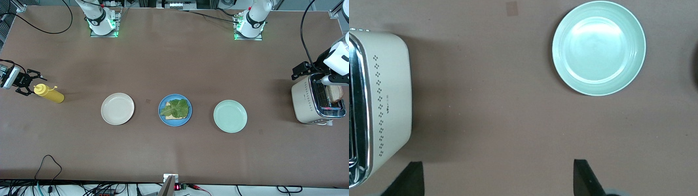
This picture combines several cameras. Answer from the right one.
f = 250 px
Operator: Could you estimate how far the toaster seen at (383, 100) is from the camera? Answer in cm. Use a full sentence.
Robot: By my estimate, the toaster seen at (383, 100) is 41.2cm from the camera.
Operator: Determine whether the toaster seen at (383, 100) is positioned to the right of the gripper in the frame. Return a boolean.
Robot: false
